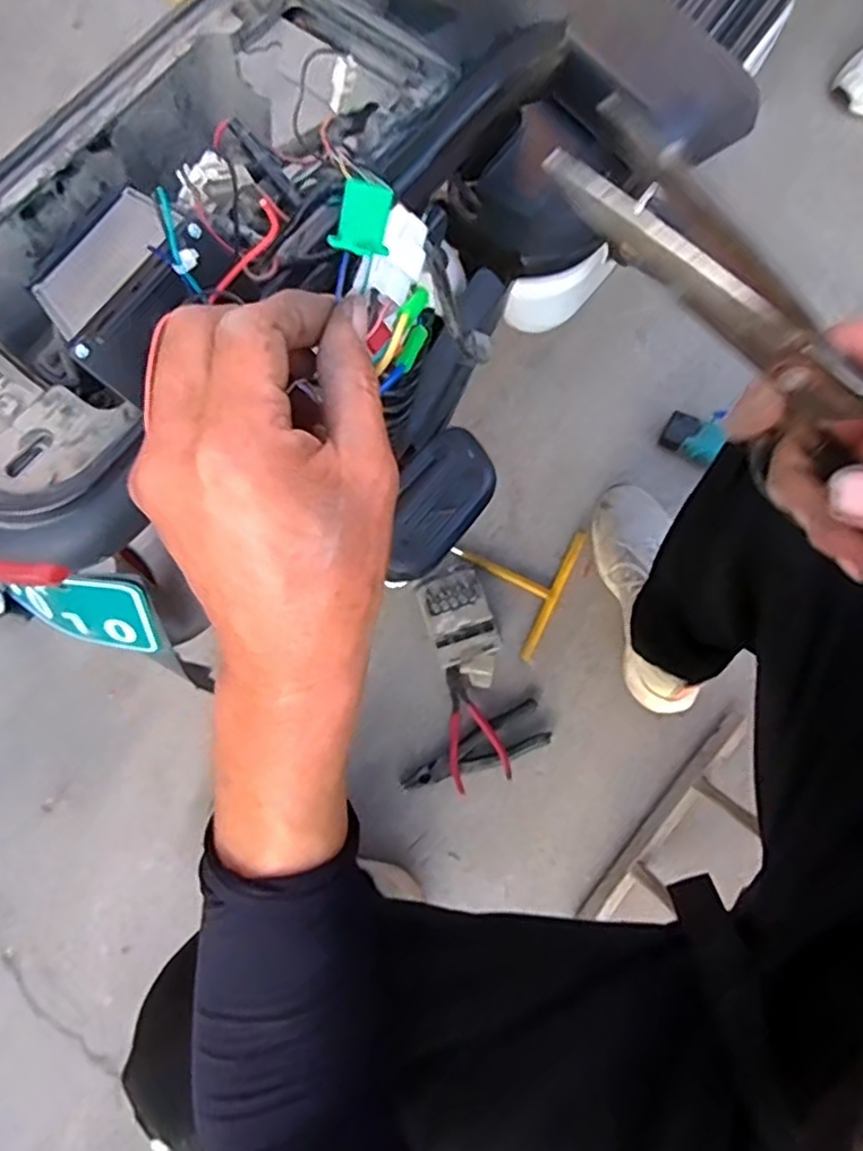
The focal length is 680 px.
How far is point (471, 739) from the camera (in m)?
0.82
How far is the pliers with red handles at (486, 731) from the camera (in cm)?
83.1
